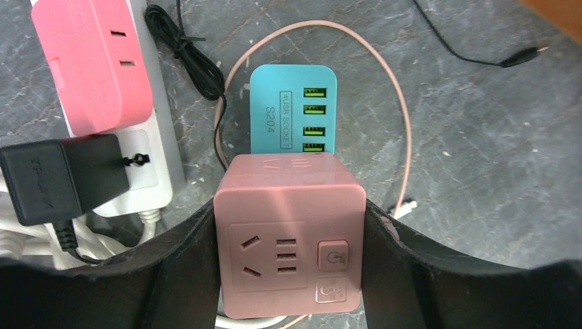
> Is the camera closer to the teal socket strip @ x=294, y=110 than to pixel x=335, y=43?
yes
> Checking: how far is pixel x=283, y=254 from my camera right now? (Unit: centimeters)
11.8 centimeters
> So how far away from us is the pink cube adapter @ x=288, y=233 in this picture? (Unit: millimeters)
116 millimeters
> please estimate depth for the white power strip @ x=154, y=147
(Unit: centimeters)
17.3 centimeters
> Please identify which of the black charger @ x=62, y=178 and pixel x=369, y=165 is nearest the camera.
the black charger @ x=62, y=178
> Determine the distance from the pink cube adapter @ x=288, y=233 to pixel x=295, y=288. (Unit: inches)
1.0 inches
